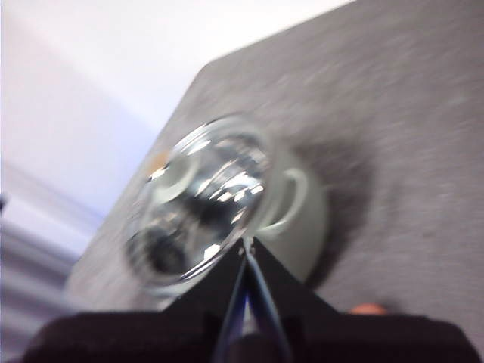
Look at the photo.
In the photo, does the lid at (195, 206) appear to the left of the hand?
yes
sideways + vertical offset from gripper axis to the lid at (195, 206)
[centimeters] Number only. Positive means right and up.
(-7.8, -15.0)
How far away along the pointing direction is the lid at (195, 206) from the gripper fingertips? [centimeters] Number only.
35.1
